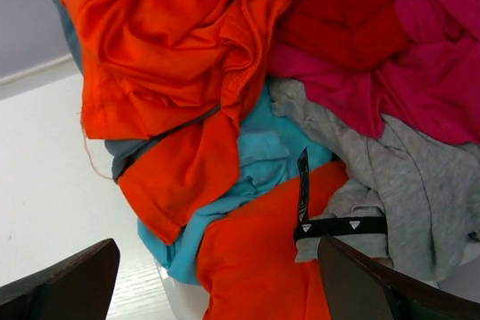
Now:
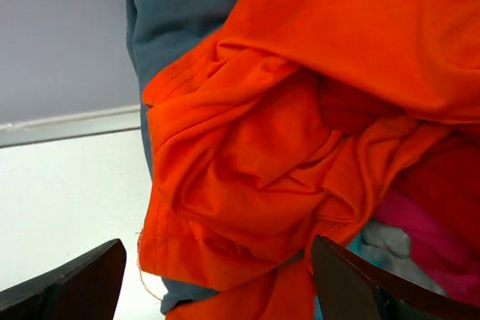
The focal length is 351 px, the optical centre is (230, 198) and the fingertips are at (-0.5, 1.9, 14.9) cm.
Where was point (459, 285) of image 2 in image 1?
[341, 101]
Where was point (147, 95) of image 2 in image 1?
out of view
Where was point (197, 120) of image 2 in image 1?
out of view
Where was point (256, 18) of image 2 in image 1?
out of view
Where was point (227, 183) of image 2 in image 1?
[141, 40]
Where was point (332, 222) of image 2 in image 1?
[236, 71]
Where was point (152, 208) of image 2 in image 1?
[87, 82]
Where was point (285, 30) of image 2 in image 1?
out of view
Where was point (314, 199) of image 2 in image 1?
[217, 51]
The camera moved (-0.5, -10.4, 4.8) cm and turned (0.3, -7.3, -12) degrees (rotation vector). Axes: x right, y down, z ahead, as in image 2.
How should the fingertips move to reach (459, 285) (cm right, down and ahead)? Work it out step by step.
Match in image 1: (341, 101)
Lens distortion: small
With the camera's turn undone = (341, 101) rotated by (-0.3, 7.3, 12) degrees = (411, 129)
Parallax in y = 129 − 285 = -156 px
Pixels from centre = 129 − 198 = -69 px
Depth = (focal length × move down − pixels from centre × move ahead) ÷ parallax = (351 × (-10.4) − (-69) × 4.8) ÷ (-156) = (-3650.4 − (-331.2)) ÷ (-156) = -3319.2 ÷ (-156) = 21.3 cm
Right of the camera ≈ 14.1 cm
Down from the camera ≈ 5.4 cm
From the fingertips = (right, down, depth) − fingertips = (14.1, 5.4, 21.3) − (-0.5, 1.9, 14.9) = (14.6, 3.5, 6.4) cm
Is that point where the fingertips would close? no
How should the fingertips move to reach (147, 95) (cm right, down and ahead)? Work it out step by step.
Match in image 1: out of view, so can't triangulate
Depth ≈ 21.1 cm
Right of the camera = (x − centre x) × depth ÷ focal length = (147 − 230) × 21.1 ÷ 351 = -5.0 cm
Down from the camera = (y − centre y) × depth ÷ focal length = (95 − 198) × 21.1 ÷ 351 = -6.2 cm
From the fingertips = (right, down, depth) − fingertips = (-5.0, -6.2, 21.1) − (-0.5, 1.9, 14.9) = (-4.5, -8.1, 6.2) cm
Is that point where the fingertips would close? no
